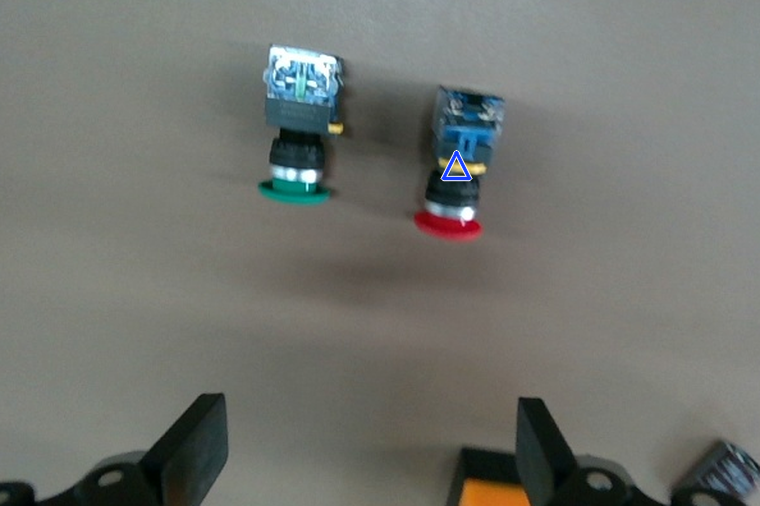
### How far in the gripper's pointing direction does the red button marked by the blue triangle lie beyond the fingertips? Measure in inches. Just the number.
3.7

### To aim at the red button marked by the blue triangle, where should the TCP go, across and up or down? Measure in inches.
right 1.4, then up 3.2

